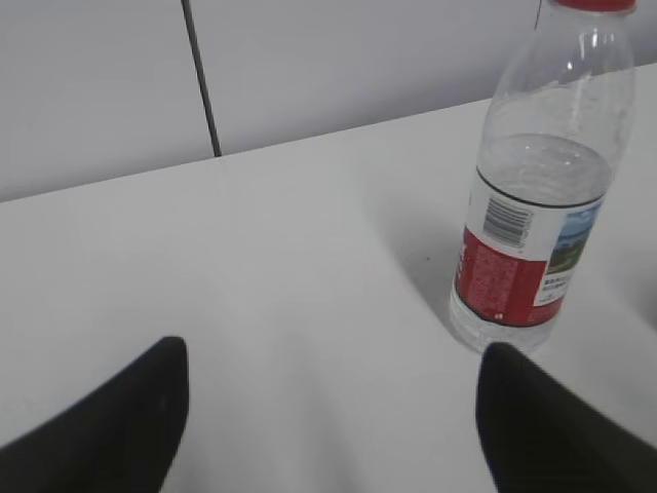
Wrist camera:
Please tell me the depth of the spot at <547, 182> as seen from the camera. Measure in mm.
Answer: 228 mm
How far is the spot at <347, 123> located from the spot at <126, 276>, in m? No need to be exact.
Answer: 0.30 m
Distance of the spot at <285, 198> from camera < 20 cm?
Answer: nope
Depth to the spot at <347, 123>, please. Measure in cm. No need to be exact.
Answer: 57 cm
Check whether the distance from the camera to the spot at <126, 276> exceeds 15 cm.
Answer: yep
